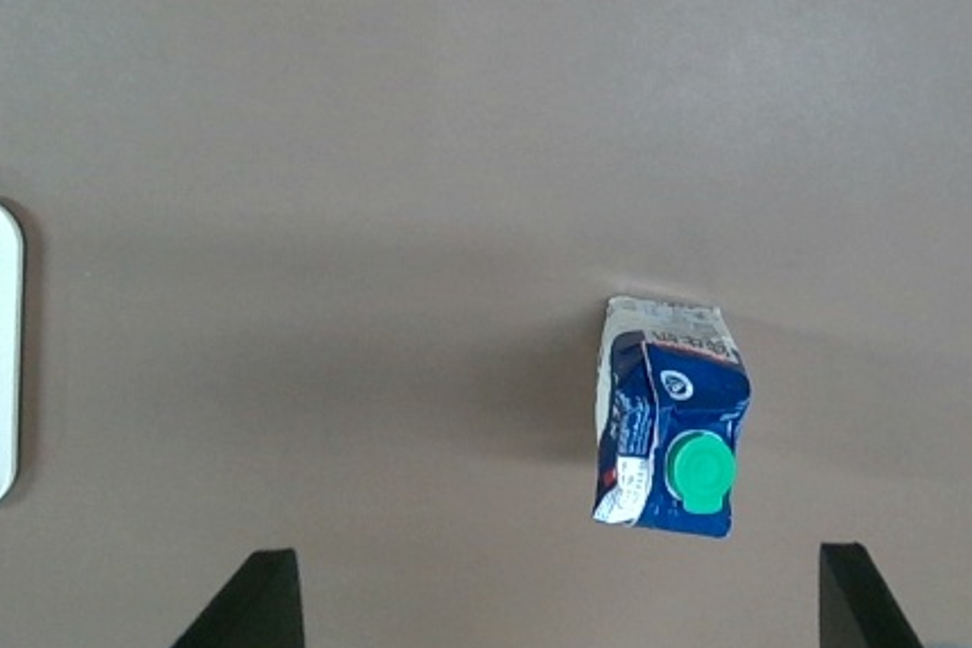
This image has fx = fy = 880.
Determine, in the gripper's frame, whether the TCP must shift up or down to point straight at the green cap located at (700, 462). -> Down
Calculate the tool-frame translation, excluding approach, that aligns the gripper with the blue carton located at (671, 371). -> Right 39 mm and down 34 mm
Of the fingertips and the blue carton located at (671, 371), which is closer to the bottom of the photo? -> The fingertips
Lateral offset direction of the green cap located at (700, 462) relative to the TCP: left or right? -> Right
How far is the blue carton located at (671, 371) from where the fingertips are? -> 264 mm
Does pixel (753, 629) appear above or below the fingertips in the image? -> Below
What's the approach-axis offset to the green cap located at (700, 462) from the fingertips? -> 231 mm
